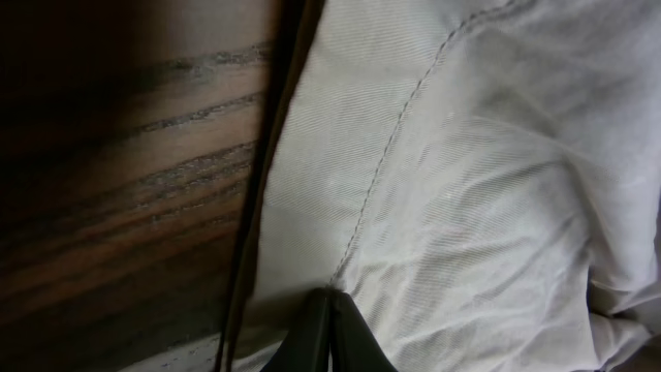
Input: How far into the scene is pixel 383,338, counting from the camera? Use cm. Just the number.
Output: 12
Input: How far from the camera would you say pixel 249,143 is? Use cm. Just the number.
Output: 7
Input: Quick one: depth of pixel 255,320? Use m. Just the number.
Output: 0.09
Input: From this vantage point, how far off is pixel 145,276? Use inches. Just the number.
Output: 3
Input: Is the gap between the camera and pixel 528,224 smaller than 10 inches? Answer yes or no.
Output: Yes
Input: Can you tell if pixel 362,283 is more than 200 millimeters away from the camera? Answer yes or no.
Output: No
